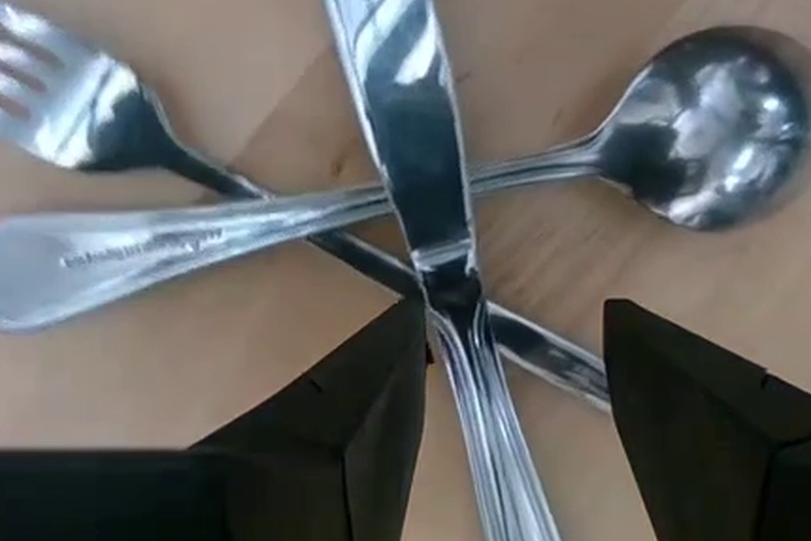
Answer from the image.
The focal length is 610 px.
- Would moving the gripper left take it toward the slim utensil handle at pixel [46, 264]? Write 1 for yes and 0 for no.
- 1
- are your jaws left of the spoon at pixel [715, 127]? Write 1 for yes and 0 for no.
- 1
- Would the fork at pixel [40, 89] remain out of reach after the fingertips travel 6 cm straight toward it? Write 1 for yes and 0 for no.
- 1
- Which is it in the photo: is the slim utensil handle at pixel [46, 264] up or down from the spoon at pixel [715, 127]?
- down
